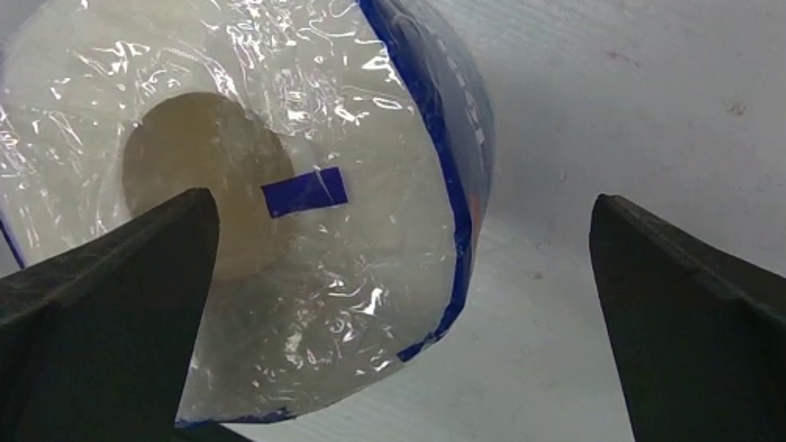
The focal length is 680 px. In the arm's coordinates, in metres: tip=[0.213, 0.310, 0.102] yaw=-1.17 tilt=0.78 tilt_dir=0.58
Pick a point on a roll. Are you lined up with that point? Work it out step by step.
Roll: pixel (238, 71)
Going straight down, the gripper lands at: (401, 203)
Error right in the picture ≈ -0.030 m
Error up in the picture ≈ 0.030 m
Picture right, in the arm's axes = (cos(yaw), sin(yaw)) = (cos(-1.17), sin(-1.17)) = (0.390, -0.921)
Picture up, in the arm's axes = (-sin(yaw), cos(yaw)) = (0.921, 0.390)
Move = error right * picture right + error up * picture up = -0.030 * (0.390, -0.921) + 0.030 * (0.921, 0.390) = (0.016, 0.039) m
Target = tip + move = (0.213, 0.310) + (0.016, 0.039) = (0.229, 0.349) m
Distance to move = sqrt(0.016^2 + 0.039^2) = 0.042 m
Lined up (within 0.02 m)? 0.042 >= 0.02, so no
